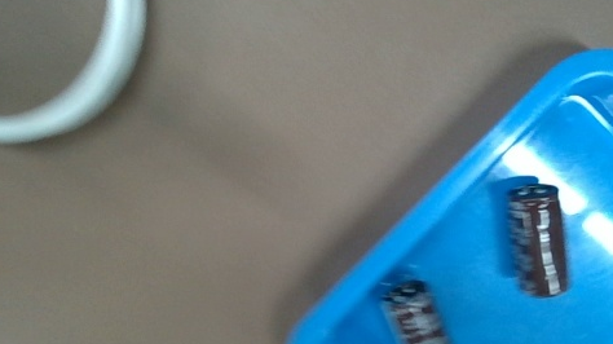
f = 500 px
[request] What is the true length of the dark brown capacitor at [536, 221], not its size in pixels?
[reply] Around 6.4 centimeters.
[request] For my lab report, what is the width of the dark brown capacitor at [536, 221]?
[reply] Around 2.7 centimeters.
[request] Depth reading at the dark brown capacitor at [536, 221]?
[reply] Around 27.6 centimeters.
